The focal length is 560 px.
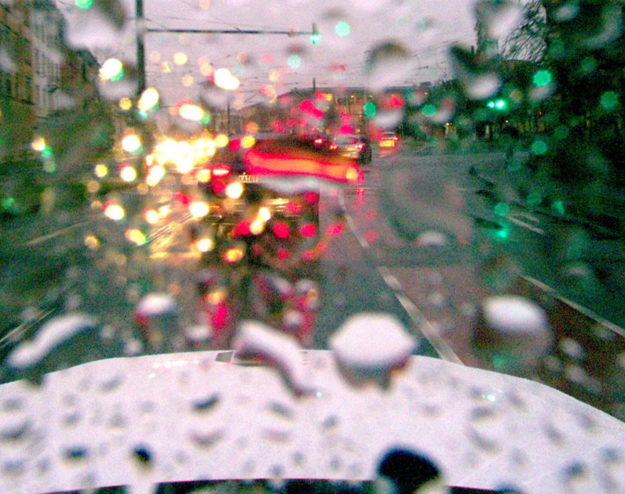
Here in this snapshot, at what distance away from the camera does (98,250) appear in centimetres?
748

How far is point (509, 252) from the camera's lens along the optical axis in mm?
7603

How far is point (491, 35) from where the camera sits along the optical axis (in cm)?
2464

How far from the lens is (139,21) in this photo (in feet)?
68.3

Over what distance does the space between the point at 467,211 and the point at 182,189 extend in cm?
628

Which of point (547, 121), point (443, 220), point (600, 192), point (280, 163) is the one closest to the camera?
point (280, 163)

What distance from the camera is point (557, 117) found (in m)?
21.9

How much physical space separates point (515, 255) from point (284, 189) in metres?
3.02

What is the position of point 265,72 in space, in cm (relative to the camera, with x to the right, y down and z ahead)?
(-64, -235, 749)

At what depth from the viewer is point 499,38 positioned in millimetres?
24394

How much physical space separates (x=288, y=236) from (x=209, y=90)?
2239mm

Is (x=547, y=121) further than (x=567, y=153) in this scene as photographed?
Yes

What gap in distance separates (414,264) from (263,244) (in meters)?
2.05

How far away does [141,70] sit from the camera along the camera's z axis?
2115 centimetres

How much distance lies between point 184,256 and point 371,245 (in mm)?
2536

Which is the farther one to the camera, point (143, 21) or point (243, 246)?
point (143, 21)

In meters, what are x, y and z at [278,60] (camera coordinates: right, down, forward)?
(-0.46, -2.48, 7.34)

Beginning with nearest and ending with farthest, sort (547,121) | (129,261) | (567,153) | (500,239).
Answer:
1. (129,261)
2. (500,239)
3. (567,153)
4. (547,121)

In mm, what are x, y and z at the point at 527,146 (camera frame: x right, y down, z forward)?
(7773, -3689, 21118)

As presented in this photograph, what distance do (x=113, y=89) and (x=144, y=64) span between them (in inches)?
1331

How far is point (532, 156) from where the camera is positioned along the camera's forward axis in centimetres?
2118

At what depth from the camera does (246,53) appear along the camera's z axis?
746 cm

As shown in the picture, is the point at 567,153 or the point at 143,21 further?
the point at 143,21
